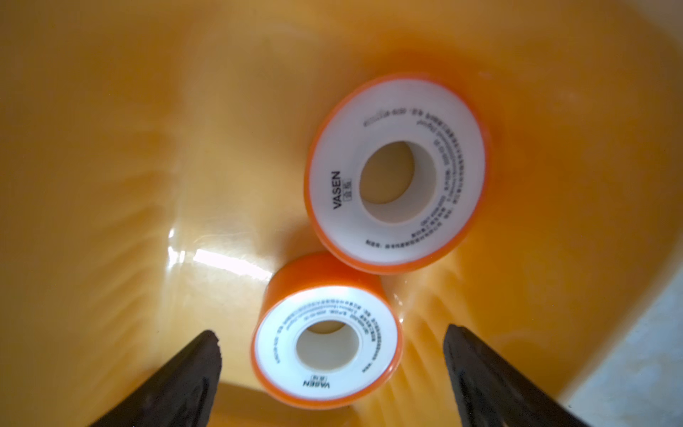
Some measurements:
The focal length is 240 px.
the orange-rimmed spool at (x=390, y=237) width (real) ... 3.0 in
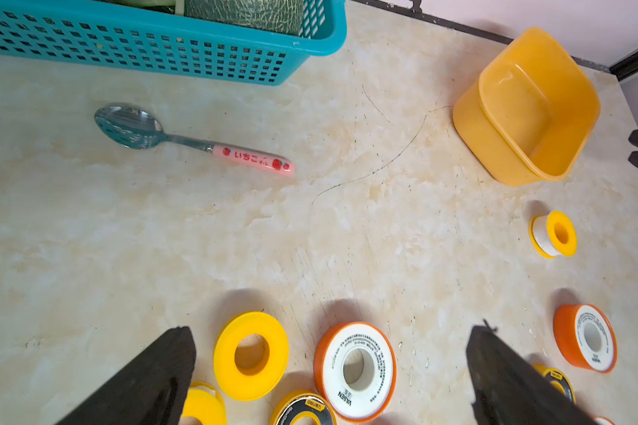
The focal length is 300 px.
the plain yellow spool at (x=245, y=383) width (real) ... 2.2 in
